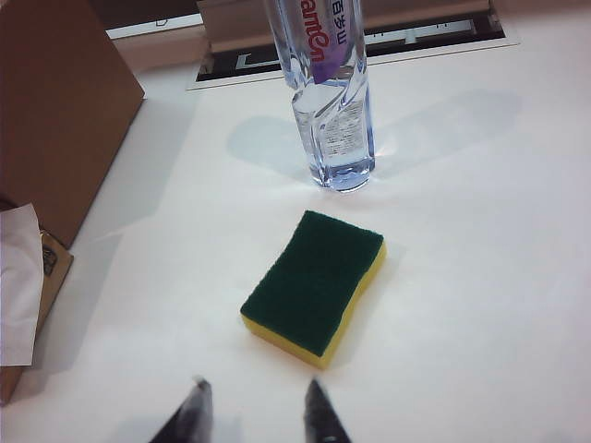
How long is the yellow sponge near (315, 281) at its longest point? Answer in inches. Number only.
4.2
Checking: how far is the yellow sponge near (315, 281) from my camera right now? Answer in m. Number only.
0.307
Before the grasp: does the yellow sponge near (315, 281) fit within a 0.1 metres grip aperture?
yes
